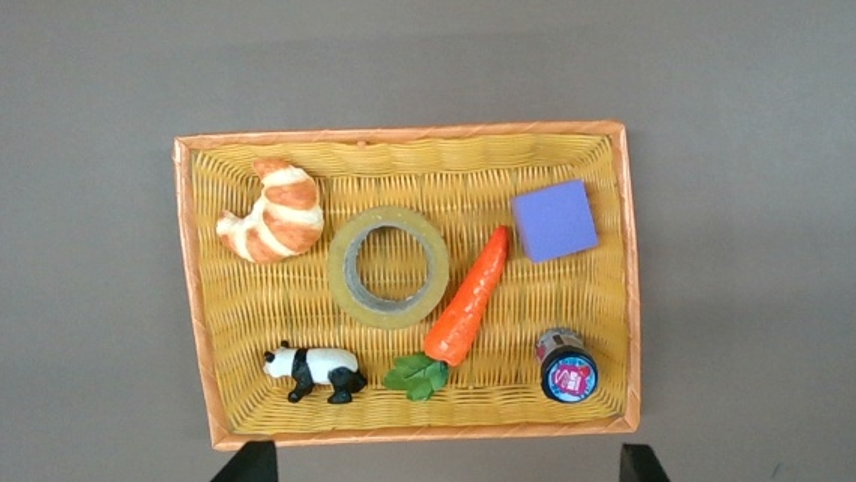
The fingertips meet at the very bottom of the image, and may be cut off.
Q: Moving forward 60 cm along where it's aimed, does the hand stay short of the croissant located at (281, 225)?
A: no
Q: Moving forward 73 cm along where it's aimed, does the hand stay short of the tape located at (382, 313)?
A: no
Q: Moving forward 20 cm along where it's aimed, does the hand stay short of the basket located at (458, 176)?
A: yes
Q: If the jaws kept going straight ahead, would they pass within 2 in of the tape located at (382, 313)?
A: no
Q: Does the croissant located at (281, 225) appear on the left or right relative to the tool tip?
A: left
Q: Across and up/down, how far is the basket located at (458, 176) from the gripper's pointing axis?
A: left by 1.6 cm, then up by 10.6 cm
